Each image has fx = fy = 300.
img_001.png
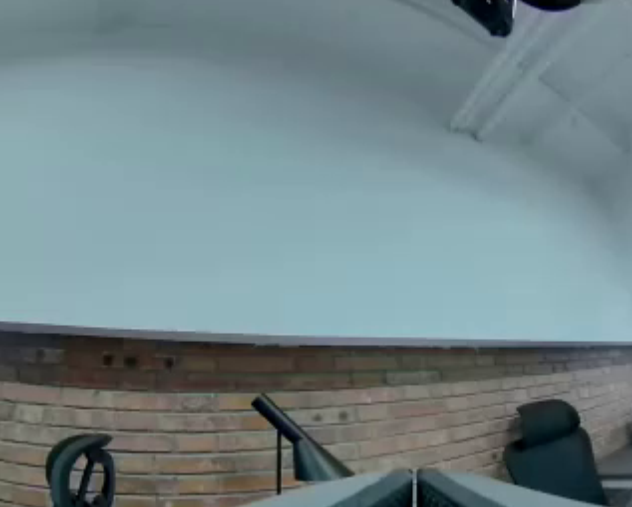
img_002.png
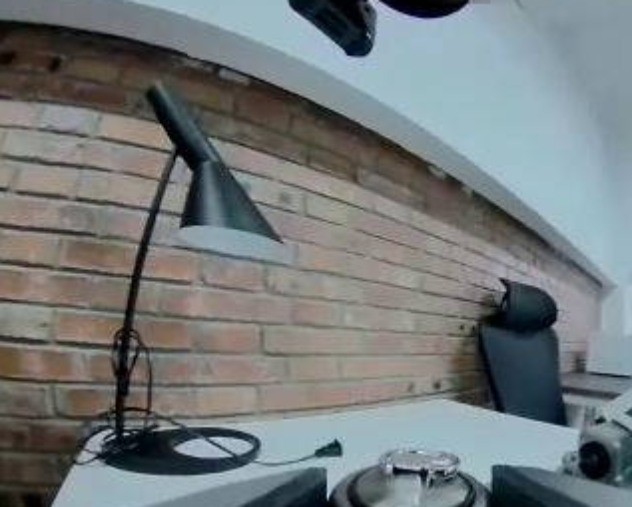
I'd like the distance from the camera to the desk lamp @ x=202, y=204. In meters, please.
0.39 m, roughly.
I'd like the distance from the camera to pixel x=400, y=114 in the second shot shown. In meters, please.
It's about 0.68 m away.
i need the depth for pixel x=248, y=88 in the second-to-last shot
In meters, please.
That's 1.45 m.
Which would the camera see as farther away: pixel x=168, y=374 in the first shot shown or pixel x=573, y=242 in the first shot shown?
That would be pixel x=573, y=242 in the first shot shown.
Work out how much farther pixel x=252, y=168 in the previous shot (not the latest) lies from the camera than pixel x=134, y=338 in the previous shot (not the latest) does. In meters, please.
It's 0.27 m deeper.
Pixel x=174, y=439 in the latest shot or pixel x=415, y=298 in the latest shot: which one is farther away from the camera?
Farther: pixel x=415, y=298 in the latest shot
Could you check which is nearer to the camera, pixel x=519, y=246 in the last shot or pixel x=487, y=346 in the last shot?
Pretty sure it's pixel x=487, y=346 in the last shot.
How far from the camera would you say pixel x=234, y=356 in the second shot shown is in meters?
Roughly 0.56 m.
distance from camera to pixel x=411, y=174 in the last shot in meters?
Somewhere near 0.86 m.
